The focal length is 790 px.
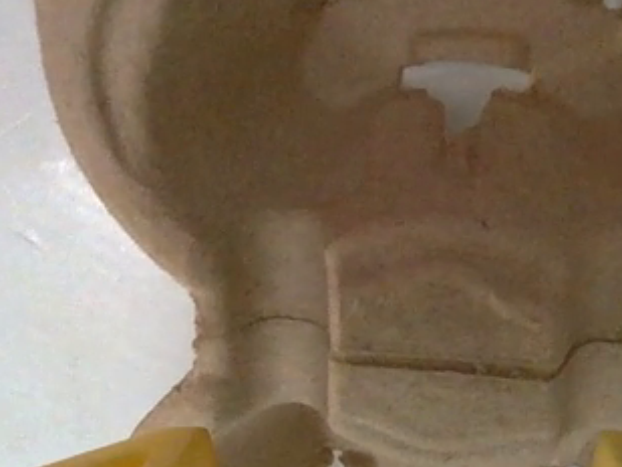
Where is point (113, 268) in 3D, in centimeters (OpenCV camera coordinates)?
(-3.8, 0.7, 16.2)

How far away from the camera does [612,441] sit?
0.280 ft

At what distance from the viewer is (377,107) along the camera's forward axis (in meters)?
0.128

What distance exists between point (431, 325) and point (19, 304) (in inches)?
4.01

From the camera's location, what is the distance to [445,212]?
0.099 meters

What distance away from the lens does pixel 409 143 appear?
115mm

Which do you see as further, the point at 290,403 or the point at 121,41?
the point at 290,403

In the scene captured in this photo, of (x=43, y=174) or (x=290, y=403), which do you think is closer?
(x=290, y=403)

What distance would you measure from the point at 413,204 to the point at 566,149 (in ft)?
0.087

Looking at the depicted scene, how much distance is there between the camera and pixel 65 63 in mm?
100

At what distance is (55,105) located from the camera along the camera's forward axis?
10.3 cm

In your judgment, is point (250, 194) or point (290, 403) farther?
point (290, 403)

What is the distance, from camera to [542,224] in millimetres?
97

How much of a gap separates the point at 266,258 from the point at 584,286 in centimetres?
4.2

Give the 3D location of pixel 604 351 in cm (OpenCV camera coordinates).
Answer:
(3.8, 1.5, 9.9)

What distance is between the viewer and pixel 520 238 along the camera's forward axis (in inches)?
3.77

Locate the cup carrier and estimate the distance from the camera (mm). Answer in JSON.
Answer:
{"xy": [457, 105], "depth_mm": 134}
